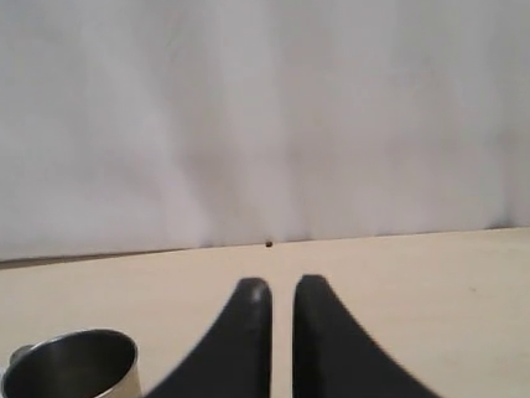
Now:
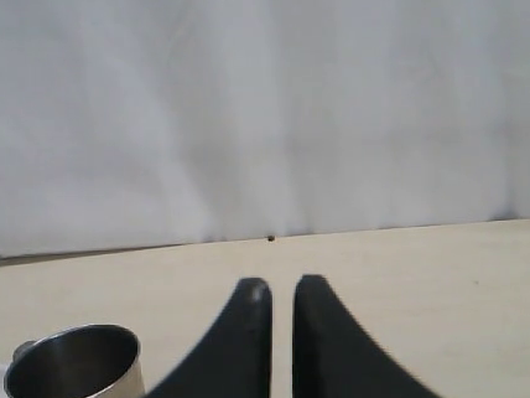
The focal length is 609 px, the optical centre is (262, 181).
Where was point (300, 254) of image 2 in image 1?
[299, 260]
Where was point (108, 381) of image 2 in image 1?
[105, 385]
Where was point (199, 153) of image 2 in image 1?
[199, 158]
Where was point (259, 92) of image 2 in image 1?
[259, 98]
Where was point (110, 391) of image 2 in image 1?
[108, 395]
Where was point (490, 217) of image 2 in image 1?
[489, 225]
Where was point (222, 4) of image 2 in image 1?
[223, 10]
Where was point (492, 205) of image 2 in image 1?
[490, 213]
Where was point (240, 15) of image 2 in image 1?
[241, 21]
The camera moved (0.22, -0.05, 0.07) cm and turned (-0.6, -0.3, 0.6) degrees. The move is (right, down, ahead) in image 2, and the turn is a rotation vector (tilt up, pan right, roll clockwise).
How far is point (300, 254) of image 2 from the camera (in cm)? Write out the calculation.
Same point in image 1: (299, 260)
Lens distortion: small
Corrected for the turn = (299, 260) rotated by (0.6, 0.3, -0.6) degrees = (303, 253)
Shift in x = 303 − 300 = 3 px, too small to triangulate
Estimated depth ≈ 69.1 cm
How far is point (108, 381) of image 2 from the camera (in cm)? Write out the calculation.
Same point in image 1: (105, 385)
Lens distortion: small
Corrected for the turn = (105, 385) rotated by (0.6, 0.3, -0.6) degrees = (111, 379)
Shift in x = 111 − 108 = 3 px, too small to triangulate
Estimated depth ≈ 43.5 cm
